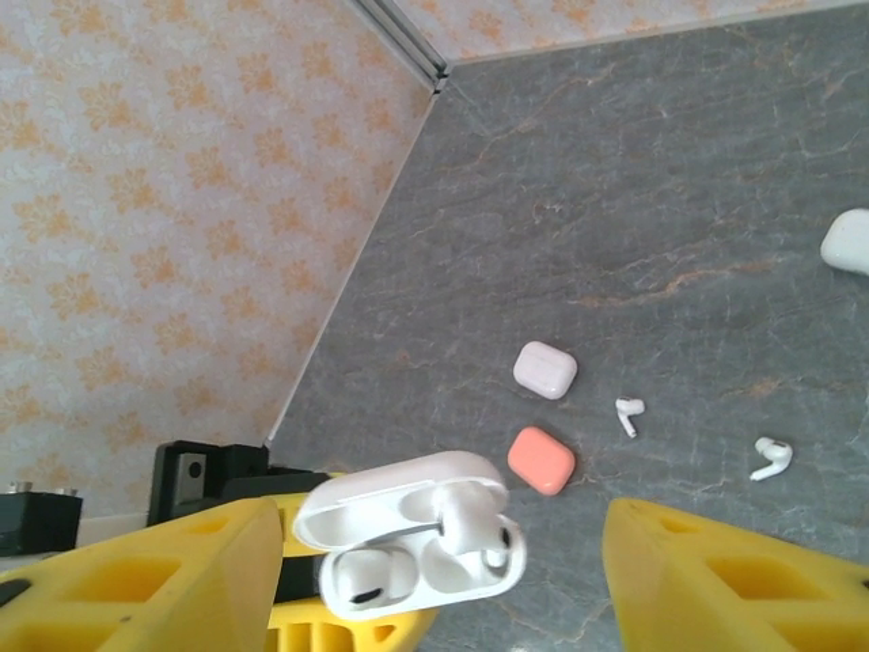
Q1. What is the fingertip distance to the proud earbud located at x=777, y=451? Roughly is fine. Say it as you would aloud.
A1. Thirty-five centimetres

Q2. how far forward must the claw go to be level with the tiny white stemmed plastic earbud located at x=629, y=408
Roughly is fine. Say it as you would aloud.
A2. Twenty-nine centimetres

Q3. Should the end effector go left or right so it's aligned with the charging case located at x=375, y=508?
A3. Left

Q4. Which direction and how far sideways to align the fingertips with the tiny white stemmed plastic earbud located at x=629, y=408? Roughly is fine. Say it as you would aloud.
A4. Fifteen centimetres right

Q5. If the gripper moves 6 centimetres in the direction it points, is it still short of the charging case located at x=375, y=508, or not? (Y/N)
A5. N

